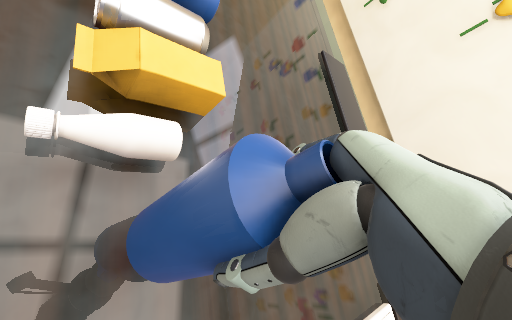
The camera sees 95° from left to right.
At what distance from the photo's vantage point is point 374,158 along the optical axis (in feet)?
0.275

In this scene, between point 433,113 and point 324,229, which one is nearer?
point 324,229

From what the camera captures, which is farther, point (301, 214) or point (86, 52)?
point (86, 52)

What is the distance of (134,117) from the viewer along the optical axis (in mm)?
222

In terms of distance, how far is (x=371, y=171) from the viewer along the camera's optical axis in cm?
8.0

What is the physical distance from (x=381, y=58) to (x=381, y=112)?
34.6 centimetres

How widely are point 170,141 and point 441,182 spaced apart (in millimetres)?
223

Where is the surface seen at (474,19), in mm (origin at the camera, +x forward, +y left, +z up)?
(1197, -1109, 713)

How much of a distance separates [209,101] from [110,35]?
0.389 ft

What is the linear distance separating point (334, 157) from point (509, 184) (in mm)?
1461

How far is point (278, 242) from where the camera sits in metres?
0.095

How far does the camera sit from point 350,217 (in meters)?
0.073

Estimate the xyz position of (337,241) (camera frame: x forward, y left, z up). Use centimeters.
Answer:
(7.5, -2.6, -2.6)

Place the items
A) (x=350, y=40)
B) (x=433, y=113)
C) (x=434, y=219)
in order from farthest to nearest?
(x=350, y=40) → (x=433, y=113) → (x=434, y=219)

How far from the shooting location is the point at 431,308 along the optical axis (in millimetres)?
50

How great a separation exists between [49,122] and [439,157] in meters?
1.562

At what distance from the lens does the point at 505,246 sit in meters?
0.042

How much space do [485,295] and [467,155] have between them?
4.990 ft

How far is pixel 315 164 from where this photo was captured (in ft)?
0.328

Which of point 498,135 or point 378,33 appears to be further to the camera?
point 378,33

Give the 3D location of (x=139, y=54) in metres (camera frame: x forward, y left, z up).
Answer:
(0.234, 0.116, 0.105)

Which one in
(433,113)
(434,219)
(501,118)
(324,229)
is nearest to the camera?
(434,219)

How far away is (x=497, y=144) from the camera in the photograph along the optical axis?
109.7cm
